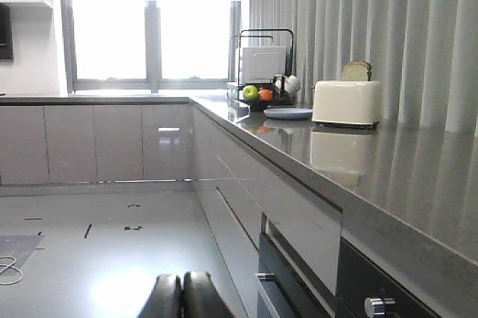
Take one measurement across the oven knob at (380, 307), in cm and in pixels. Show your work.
Actual size ≈ 4.1 cm
Opposite edges: (364, 307), (392, 307)
Apparent size = 392 - 364 = 28 px
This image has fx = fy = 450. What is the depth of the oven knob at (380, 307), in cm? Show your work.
Distance from the camera = focal length × actual size / apparent size = 450 × 4.1 / 28 = 65.9 cm
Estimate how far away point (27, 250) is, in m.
2.74
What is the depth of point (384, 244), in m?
0.68
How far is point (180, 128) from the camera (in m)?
3.94
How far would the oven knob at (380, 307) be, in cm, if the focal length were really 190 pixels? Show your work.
Distance from the camera = focal length × actual size / apparent size = 190 × 4.1 / 28 = 27.8 cm
